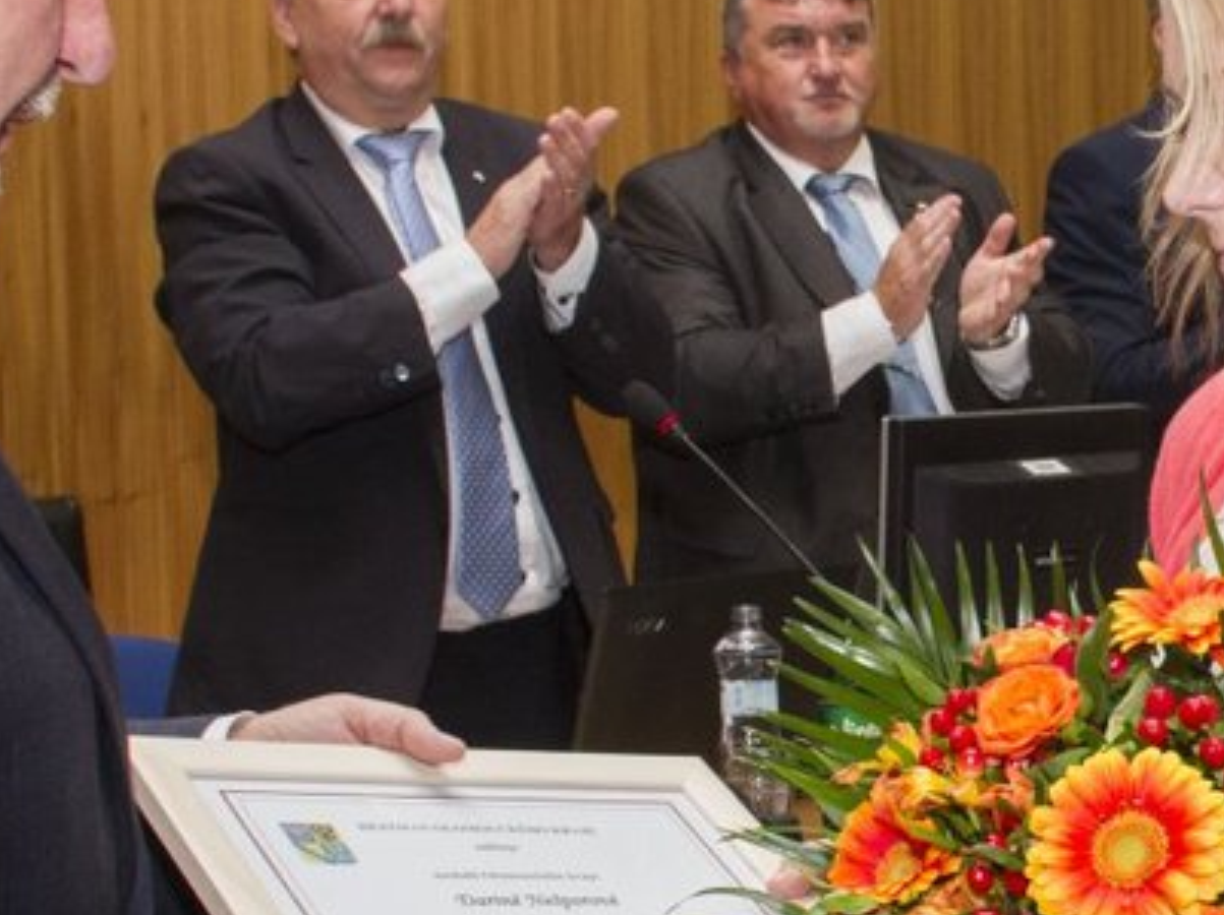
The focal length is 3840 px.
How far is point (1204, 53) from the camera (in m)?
3.236
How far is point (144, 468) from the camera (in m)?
6.056
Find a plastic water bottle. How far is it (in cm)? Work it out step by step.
Position in the image: (749, 715)
Edges: (740, 605), (761, 821)
Span in pixels = √((761 - 740)² + (821 - 605)²) = 217 px
Actual span ≈ 23.4 cm
Distance = focal length × actual span / span in pixels = 3840 × 23.4 / 217 = 414.1 cm
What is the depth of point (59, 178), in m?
5.910
